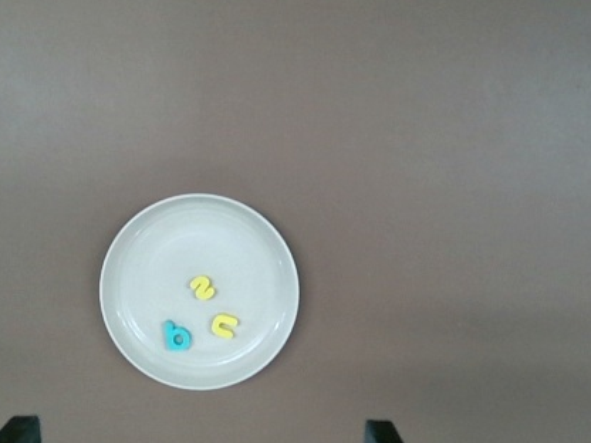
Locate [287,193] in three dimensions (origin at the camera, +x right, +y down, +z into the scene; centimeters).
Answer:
(-0.9, -2.8, 56.1)

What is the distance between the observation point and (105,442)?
0.569 meters

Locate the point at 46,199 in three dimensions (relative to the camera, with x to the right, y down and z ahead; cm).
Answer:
(-25.6, -2.3, 54.4)

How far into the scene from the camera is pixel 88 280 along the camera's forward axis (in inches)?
21.80

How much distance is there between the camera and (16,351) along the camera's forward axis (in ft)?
1.820

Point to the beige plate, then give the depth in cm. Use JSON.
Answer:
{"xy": [155, 260], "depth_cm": 54.9}

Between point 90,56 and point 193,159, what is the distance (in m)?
0.146

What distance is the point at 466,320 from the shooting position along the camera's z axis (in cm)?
58.4

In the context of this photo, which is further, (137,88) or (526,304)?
(526,304)

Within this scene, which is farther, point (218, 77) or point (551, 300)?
point (551, 300)

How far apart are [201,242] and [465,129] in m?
0.287

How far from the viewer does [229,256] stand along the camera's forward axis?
55.5 cm

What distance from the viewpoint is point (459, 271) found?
0.579m

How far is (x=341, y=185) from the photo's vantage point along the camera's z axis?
1.849 ft

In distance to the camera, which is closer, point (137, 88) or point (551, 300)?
point (137, 88)

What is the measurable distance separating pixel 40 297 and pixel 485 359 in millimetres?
469

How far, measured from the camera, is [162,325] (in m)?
0.555

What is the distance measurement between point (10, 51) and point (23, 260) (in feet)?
0.698
